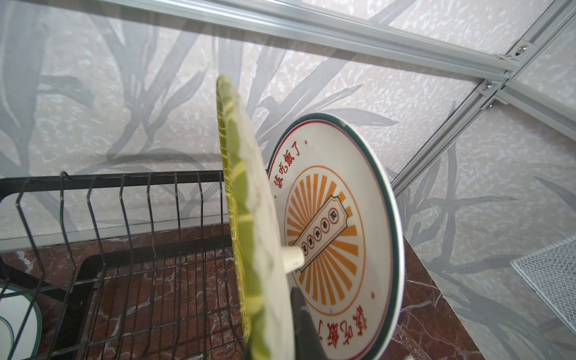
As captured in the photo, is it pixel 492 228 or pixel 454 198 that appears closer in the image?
pixel 492 228

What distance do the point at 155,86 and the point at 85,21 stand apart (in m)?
0.079

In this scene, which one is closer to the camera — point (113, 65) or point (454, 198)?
point (113, 65)

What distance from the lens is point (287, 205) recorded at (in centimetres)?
22.0

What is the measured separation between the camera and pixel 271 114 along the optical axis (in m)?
0.351

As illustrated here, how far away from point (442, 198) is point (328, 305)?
0.548 m

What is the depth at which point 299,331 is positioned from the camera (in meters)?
0.067

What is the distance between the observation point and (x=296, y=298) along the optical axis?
0.083 meters

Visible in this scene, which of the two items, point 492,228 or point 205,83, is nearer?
point 205,83

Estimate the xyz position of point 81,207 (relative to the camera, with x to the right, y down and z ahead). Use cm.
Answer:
(-37.2, 4.5, 37.5)

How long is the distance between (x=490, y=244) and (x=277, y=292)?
0.611 meters

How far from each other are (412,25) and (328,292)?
373 mm

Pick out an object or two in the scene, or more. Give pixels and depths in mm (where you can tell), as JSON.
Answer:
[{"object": "dish rack", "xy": [124, 249]}, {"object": "sunburst plate", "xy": [330, 218], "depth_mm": 156}, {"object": "yellow striped plate", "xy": [249, 218]}]

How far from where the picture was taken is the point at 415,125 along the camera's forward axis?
47.7cm

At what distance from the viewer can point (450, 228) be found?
0.520 meters

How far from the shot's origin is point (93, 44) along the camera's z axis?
0.223 meters

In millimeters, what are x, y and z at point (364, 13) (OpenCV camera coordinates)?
(114, -214, 276)

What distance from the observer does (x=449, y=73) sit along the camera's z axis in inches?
15.31
